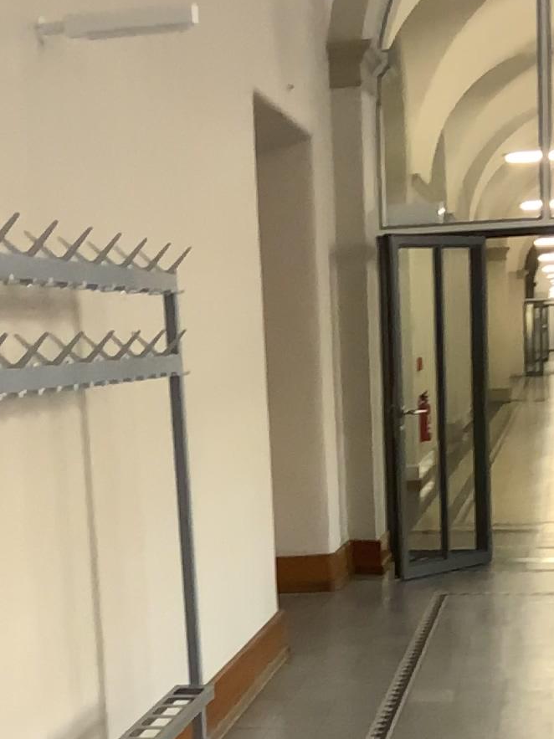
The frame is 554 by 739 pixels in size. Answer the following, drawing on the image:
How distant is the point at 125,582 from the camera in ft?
13.7

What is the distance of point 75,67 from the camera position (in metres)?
4.13

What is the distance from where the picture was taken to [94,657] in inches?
154

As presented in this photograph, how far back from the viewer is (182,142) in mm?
4978

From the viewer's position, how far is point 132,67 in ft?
15.1

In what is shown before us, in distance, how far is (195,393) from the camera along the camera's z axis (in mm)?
5019
